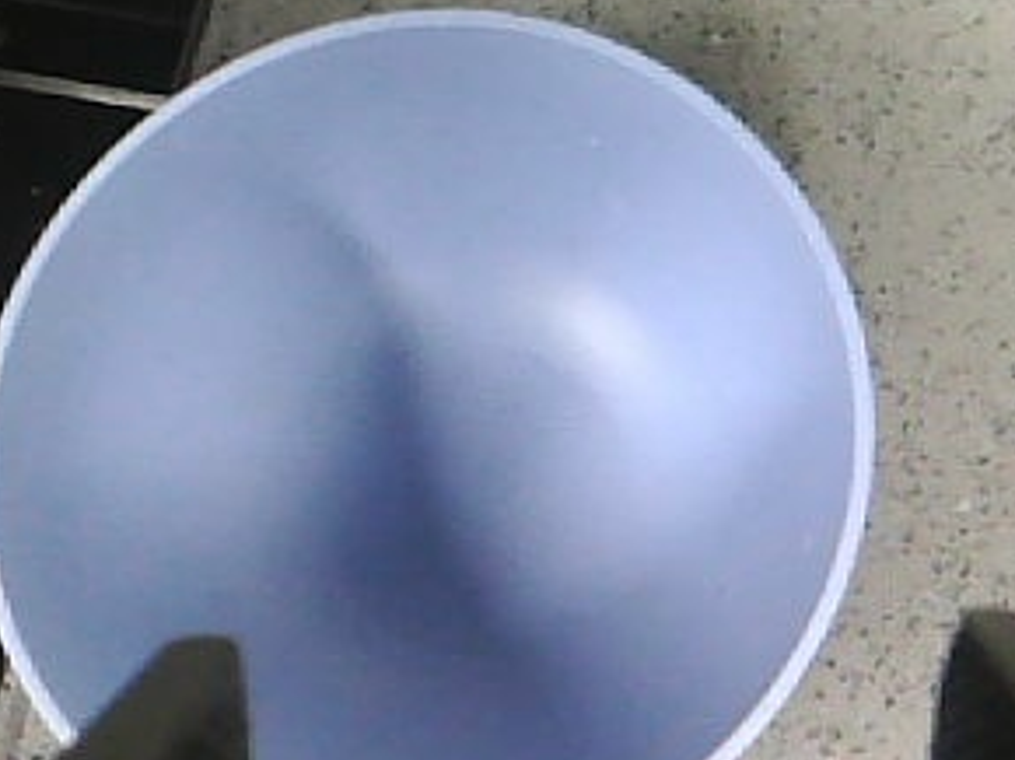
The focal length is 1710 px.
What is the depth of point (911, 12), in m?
0.38
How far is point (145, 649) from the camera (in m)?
0.30
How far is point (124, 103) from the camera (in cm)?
38.7
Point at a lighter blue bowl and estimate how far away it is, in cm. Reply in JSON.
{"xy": [432, 369], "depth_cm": 35.0}
